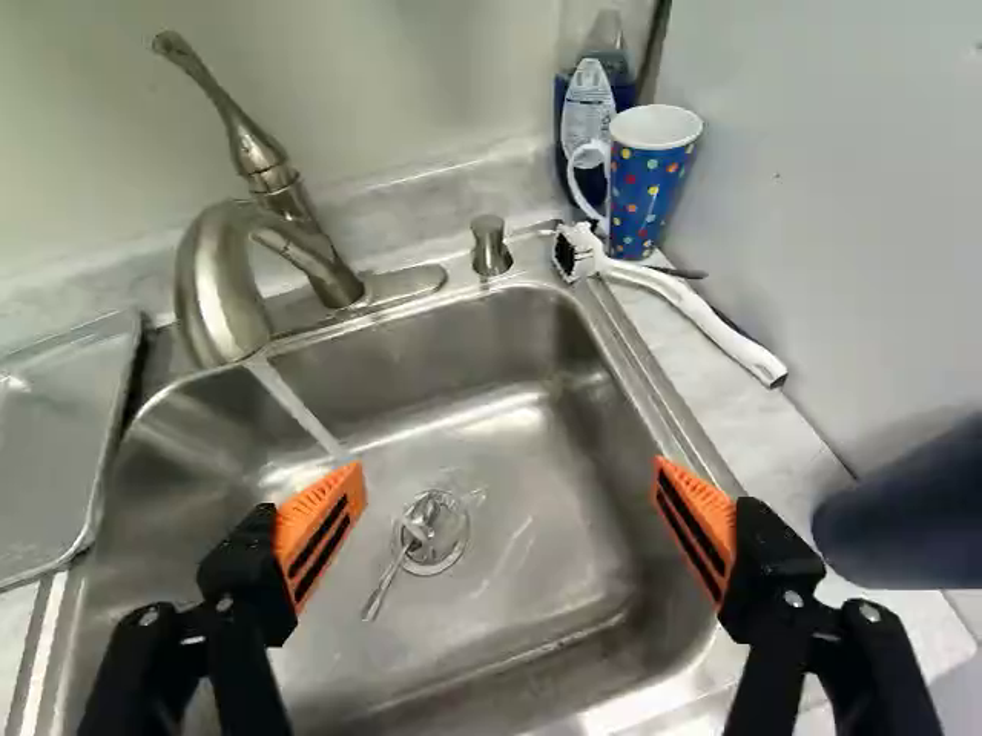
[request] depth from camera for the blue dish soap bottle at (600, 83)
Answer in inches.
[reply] Depth: 14.5 in.
